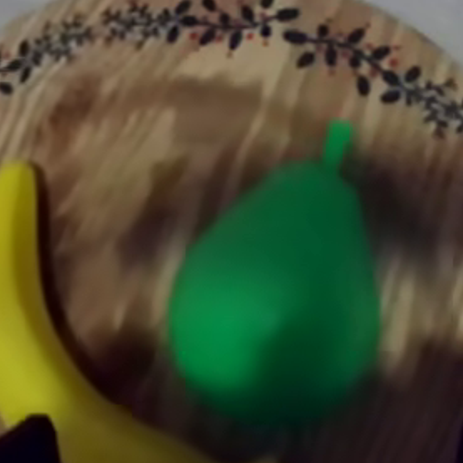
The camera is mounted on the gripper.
open gripper how much for the pear seen at (x=274, y=293)? Tell me briefly.
0.060 m wide.
How do the round wooden board seen at (x=154, y=104) and the pear seen at (x=274, y=293) compare, which is closer to the camera? Tell me briefly.
The pear, by the look of it.
